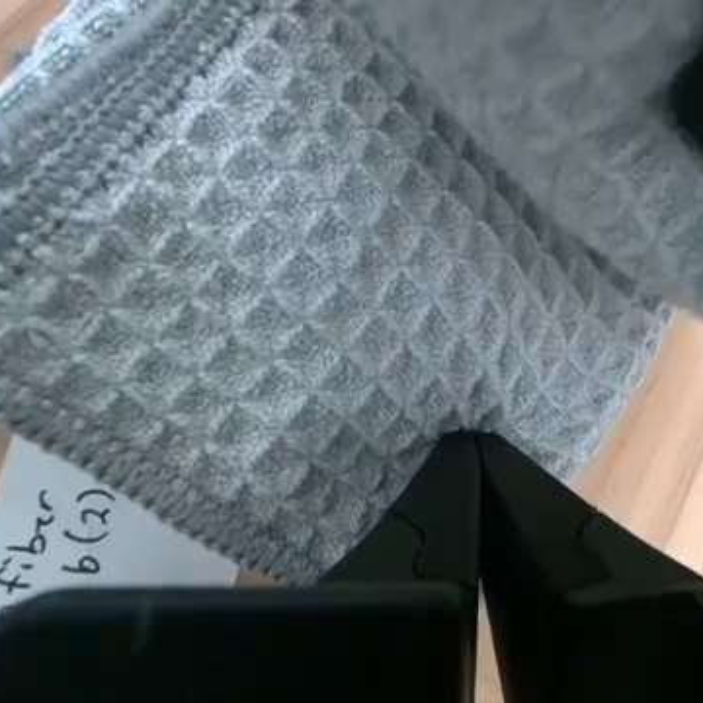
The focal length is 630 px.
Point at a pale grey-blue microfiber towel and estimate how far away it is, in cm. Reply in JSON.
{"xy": [252, 289], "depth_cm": 8.7}
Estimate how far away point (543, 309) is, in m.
0.108
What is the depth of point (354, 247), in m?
0.093
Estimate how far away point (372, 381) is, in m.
0.095
